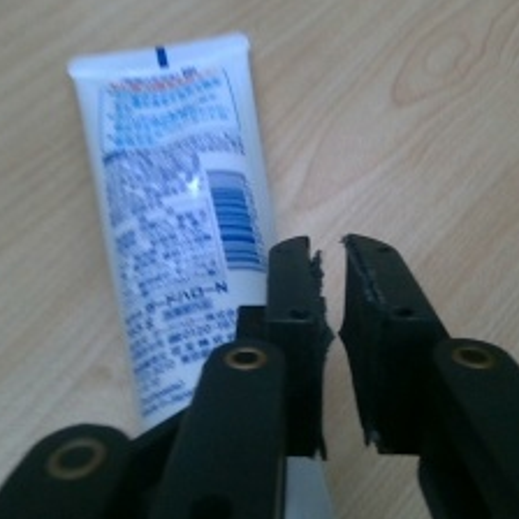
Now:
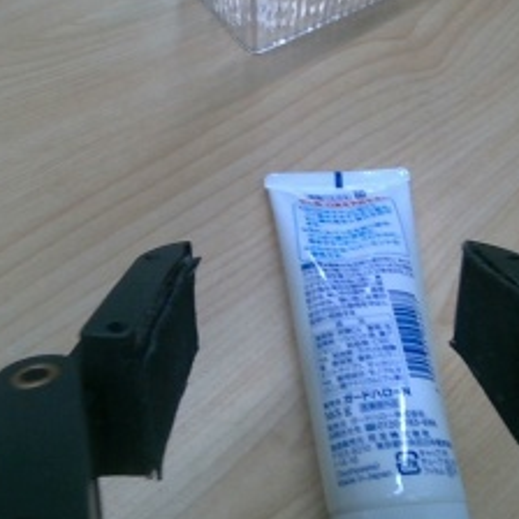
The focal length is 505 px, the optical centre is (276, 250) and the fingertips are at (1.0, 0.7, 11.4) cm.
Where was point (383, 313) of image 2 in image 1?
[198, 199]
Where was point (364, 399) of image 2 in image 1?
[169, 305]
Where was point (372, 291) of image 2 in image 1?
[187, 175]
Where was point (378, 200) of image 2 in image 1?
[208, 74]
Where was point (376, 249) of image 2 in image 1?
[198, 127]
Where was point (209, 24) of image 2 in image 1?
out of view
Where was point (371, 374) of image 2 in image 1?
[179, 273]
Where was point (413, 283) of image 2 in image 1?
[243, 161]
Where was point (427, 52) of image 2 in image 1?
out of view
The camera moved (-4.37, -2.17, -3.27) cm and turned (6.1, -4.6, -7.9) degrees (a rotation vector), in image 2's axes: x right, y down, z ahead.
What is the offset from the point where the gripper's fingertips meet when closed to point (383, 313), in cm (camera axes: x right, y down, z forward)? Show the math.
In image 1: (198, 199)
Lens distortion: small
Corrected for the turn = (198, 199) rotated by (-6.1, 4.6, 7.9) degrees = (243, 246)
Parallax in x = 243 - 383 = -140 px
Pixels from centre = 243 - 276 = -33 px
Depth = (focal length · move right - pixels from centre · move ahead) / parallax = (505 · (-4.37) - (-33) · (-3.27)) / (-140) = (-2206.85 - 107.91) / (-140) = -2314.76 / (-140) = 16.5 cm
Right of the camera = (x - centre x) · depth / focal length = (383 - 276) · 16.5 / 505 = 3.5 cm
Down from the camera = (y - centre y) · depth / focal length = (313 - 250) · 16.5 / 505 = 2.1 cm
From the fingertips = (right, down, depth) - fingertips = (3.5, 2.1, 16.5) - (1.0, 0.7, 11.4) = (2.5, 1.4, 5.1) cm
Between the fingers? no
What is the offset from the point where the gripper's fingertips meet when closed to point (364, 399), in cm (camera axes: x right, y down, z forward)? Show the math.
In image 1: (169, 305)
Lens distortion: small
Corrected for the turn = (169, 305) rotated by (-6.1, 4.6, 7.9) degrees = (199, 346)
Parallax in x = 199 - 364 = -165 px
Pixels from centre = 199 - 276 = -77 px
Depth = (focal length · move right - pixels from centre · move ahead) / parallax = (505 · (-4.37) - (-77) · (-3.27)) / (-165) = (-2206.85 - 251.79) / (-165) = -2458.64 / (-165) = 14.9 cm
Right of the camera = (x - centre x) · depth / focal length = (364 - 276) · 14.9 / 505 = 2.6 cm
Down from the camera = (y - centre y) · depth / focal length = (399 - 250) · 14.9 / 505 = 4.4 cm
From the fingertips = (right, down, depth) - fingertips = (2.6, 4.4, 14.9) - (1.0, 0.7, 11.4) = (1.6, 3.7, 3.5) cm
Between the fingers? no
